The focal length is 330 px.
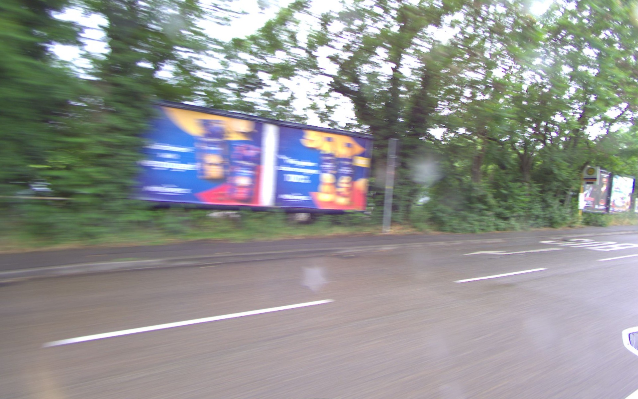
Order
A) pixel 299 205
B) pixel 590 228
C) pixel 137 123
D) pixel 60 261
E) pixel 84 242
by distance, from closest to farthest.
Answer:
pixel 60 261, pixel 84 242, pixel 137 123, pixel 299 205, pixel 590 228

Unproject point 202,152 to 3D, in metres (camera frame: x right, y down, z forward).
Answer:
(-3.48, -1.40, 9.55)

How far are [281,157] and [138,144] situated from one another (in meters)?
4.07

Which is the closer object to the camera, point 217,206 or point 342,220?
point 217,206

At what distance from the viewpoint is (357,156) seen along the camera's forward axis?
11872 millimetres

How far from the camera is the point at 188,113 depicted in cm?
931

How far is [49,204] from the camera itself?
7493mm

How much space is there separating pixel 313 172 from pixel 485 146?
376 inches

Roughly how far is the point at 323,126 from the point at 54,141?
7.31 m

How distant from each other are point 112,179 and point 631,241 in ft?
61.5

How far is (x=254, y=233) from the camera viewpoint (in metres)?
9.45

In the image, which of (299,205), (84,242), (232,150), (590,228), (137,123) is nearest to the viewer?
(84,242)

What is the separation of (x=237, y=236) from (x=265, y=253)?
58.4 inches

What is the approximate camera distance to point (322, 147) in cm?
1128

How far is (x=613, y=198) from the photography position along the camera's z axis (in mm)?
23213

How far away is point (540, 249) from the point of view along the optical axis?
10401mm

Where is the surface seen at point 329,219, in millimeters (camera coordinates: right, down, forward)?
(312, 636, 12063)

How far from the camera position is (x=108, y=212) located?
25.8 feet

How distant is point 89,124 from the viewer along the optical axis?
810 centimetres

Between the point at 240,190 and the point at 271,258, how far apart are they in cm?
324

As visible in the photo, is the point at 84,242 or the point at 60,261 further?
the point at 84,242

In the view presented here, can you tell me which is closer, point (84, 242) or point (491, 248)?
point (84, 242)

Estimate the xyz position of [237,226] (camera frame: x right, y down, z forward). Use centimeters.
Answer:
(-256, 72, 993)
